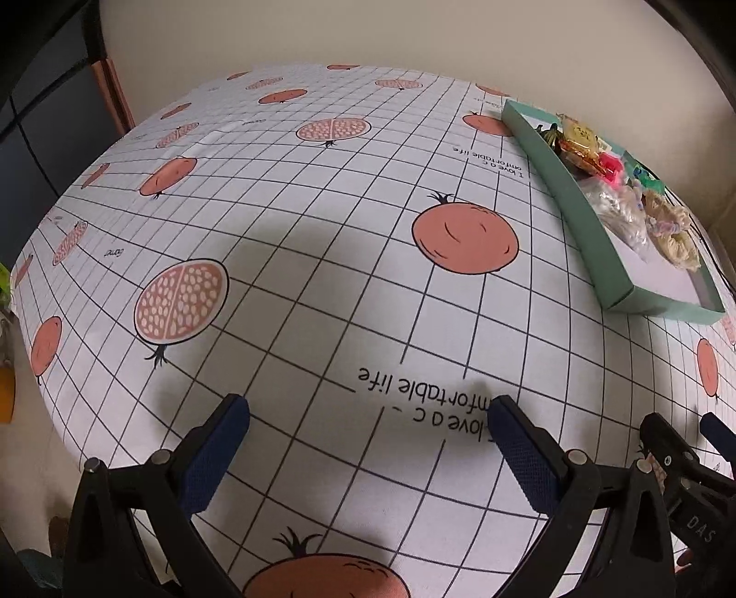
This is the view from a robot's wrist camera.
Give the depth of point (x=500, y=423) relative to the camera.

Approximately 9.5 centimetres

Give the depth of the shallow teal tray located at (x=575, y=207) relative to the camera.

Approximately 15.7 centimetres

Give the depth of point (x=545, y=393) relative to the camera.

Approximately 11.4 centimetres

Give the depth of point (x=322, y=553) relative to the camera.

Approximately 8.3 centimetres

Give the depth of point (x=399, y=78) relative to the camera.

Approximately 34.4 centimetres

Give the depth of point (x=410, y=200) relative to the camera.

Approximately 17.6 centimetres

